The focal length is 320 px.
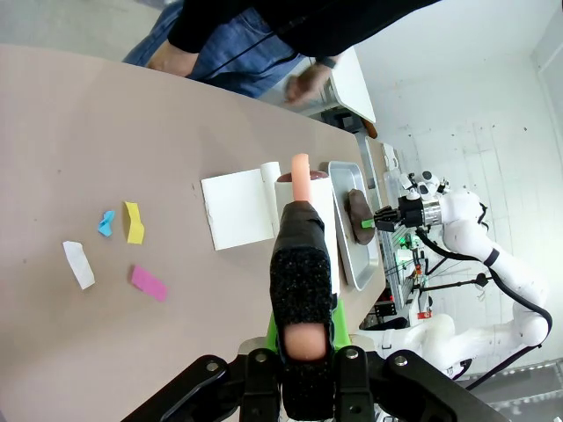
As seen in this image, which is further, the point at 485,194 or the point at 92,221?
the point at 485,194

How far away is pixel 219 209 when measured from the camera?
0.440m

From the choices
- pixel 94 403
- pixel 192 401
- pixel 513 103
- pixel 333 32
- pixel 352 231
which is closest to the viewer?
pixel 192 401

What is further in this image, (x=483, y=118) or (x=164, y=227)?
(x=483, y=118)

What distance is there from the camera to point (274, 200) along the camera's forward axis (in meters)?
0.433

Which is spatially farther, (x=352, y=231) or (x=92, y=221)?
(x=352, y=231)

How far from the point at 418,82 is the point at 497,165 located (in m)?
1.318

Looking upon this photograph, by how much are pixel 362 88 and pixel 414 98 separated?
2.248 metres

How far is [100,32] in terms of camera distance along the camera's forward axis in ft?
3.680

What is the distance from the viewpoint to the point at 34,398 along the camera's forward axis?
0.627 ft

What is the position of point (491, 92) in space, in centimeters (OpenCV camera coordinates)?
(235.1, -138.0, 286.3)

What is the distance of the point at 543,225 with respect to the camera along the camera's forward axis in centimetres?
272.6

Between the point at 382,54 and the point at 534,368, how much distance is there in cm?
424.4

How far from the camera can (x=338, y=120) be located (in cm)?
350.1

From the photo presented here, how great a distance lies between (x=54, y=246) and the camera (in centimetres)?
25.0

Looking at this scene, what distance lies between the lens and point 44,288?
0.764 feet

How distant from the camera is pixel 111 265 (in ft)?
0.990

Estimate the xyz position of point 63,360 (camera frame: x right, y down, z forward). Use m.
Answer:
(-0.206, 0.136, 0.231)

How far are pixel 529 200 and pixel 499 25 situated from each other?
189.7 cm

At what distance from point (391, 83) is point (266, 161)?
3.491 meters

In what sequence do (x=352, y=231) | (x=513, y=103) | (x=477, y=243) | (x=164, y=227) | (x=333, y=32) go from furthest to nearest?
(x=513, y=103), (x=352, y=231), (x=477, y=243), (x=333, y=32), (x=164, y=227)

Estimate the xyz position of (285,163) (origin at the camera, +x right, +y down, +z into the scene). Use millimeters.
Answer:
(8, -108, 660)

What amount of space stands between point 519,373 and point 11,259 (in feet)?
15.192
